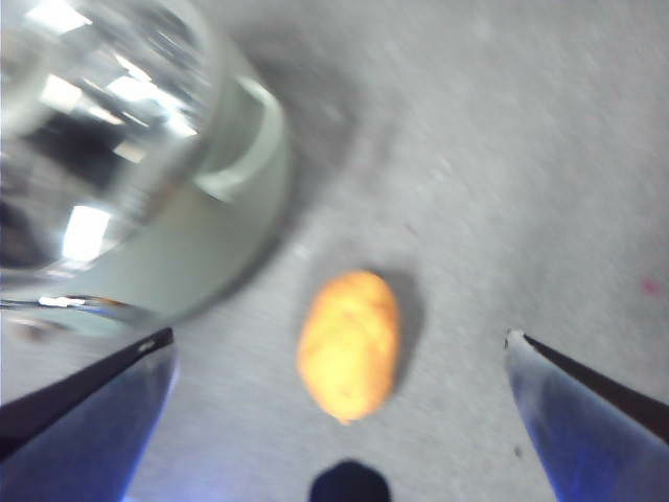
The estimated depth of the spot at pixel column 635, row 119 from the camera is 13 in.
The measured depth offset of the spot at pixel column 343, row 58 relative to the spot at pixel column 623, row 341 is 5 in.
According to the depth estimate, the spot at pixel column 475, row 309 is 13 in from the camera.
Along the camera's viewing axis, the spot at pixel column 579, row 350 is 12 in out.
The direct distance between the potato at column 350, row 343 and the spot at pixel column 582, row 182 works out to 8 in.
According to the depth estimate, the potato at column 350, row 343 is 11 in from the camera.
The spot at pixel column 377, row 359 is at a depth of 11 in.
